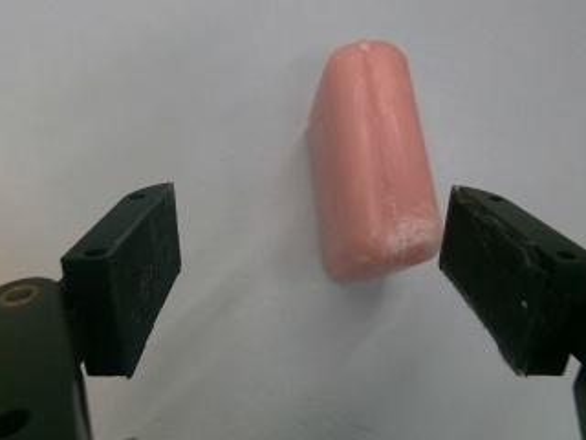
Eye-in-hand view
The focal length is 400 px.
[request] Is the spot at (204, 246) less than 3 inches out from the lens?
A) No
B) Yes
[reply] A
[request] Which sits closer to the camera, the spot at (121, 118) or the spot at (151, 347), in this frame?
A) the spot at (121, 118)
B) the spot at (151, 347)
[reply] B
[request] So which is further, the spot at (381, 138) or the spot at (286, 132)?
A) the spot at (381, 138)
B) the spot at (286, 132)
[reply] B
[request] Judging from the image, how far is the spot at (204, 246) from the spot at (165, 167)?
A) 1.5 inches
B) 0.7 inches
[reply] A
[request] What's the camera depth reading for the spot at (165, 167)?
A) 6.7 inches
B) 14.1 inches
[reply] A
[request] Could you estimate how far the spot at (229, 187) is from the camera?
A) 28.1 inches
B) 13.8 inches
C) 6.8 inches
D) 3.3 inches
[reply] C
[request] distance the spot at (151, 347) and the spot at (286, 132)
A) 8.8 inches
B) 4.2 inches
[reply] B
